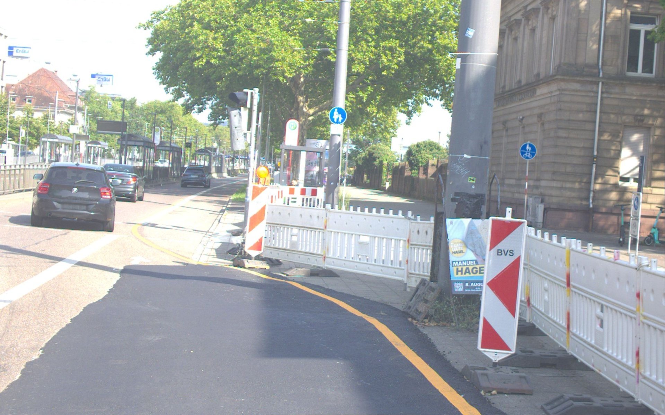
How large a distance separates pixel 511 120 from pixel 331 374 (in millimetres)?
43998

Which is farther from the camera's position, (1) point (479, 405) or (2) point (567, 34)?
(2) point (567, 34)

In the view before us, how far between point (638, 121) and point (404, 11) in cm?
1847

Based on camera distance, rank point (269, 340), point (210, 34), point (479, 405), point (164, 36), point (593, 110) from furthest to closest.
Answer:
point (164, 36) → point (210, 34) → point (593, 110) → point (269, 340) → point (479, 405)

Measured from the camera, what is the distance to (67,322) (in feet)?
38.2

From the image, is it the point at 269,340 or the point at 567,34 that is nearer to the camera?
the point at 269,340

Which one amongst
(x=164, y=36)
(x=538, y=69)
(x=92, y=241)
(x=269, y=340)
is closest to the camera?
(x=269, y=340)

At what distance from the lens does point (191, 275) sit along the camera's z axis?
1668 cm

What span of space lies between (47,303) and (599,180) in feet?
101

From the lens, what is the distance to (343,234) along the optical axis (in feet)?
59.3

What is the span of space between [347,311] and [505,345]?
12.2 feet

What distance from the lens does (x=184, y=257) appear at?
68.0 feet

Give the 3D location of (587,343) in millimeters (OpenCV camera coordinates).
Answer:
(2127, 1159, 9826)

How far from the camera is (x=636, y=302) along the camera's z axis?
8.60 metres

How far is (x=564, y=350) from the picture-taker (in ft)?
37.0

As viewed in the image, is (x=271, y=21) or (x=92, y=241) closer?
(x=92, y=241)

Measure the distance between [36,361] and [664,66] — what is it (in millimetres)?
34588

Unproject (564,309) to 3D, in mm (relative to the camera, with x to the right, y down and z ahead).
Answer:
(2152, 969, 10910)

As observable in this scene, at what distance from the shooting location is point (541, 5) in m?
48.0

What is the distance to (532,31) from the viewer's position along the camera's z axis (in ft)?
160

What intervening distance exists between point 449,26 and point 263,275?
44.2m

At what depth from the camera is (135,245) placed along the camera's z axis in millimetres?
21951

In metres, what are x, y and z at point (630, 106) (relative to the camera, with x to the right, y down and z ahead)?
(10.42, -3.35, 41.17)
